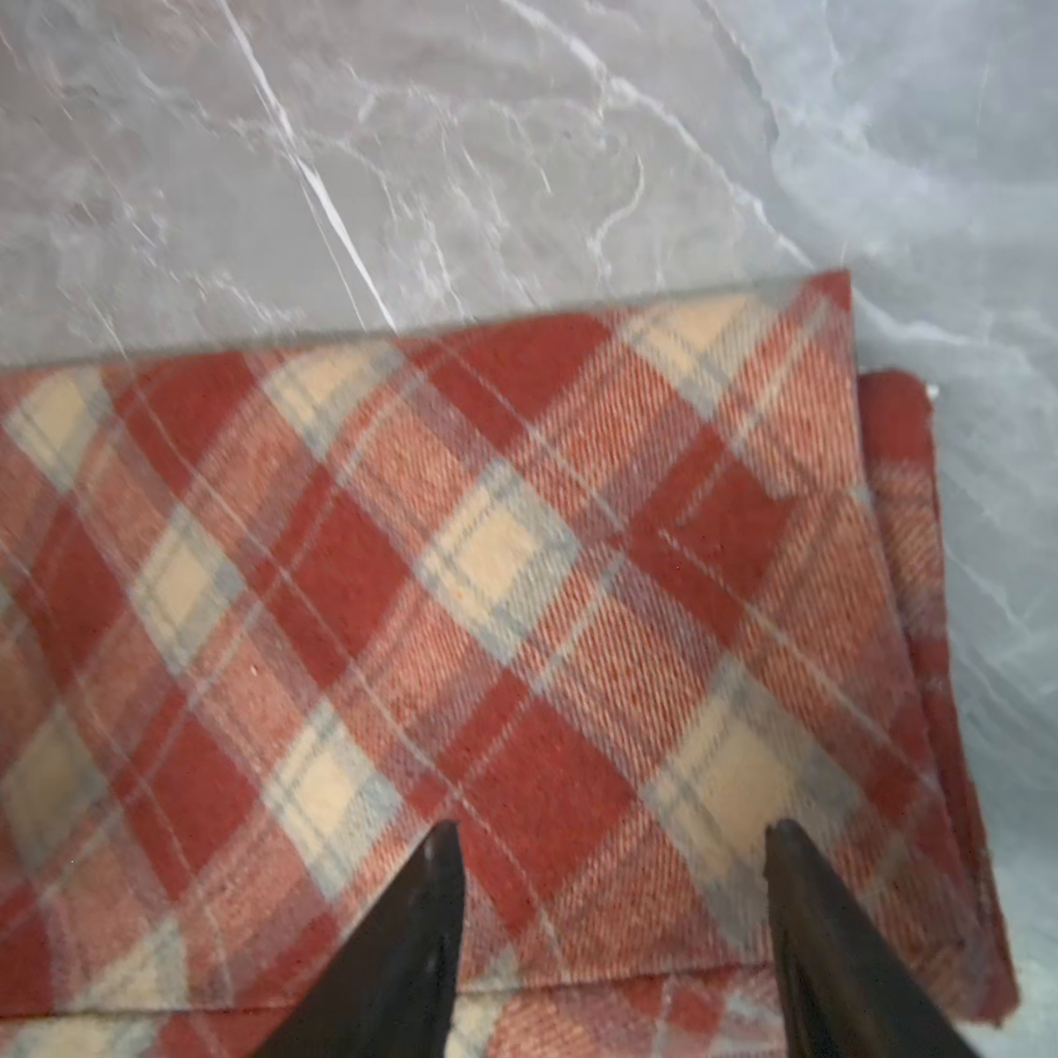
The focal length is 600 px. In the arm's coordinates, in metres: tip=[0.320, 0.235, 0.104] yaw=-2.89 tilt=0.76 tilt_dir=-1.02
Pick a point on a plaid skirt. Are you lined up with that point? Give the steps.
Plaid skirt: pixel (429, 596)
Where the gripper would land if lowered straight down: (676, 781)
Error right in the picture ≈ -0.074 m
Error up in the picture ≈ 0.048 m
Picture right, in the arm's axes = (cos(yaw), sin(yaw)) = (cos(-2.89), sin(-2.89)) = (-0.969, -0.249)
Picture up, in the arm's axes = (-sin(yaw), cos(yaw)) = (0.249, -0.969)
Move = error right × picture right + error up × picture up = -0.074 × (-0.969, -0.249) + 0.048 × (0.249, -0.969) = (0.084, -0.028) m
New position = tip + move = (0.320, 0.235) + (0.084, -0.028) = (0.404, 0.207) m
Distance to move = √(0.084² + (-0.028)²) = 0.089 m
Lined up (within 0.02 m)? 0.089 ≥ 0.02, so no
